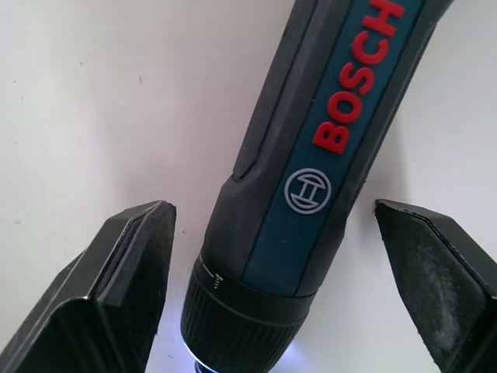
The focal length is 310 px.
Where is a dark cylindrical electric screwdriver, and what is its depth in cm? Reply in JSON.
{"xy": [347, 57], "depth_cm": 7.1}
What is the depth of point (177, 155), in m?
0.104
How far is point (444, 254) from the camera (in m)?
0.067
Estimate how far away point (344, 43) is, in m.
0.070
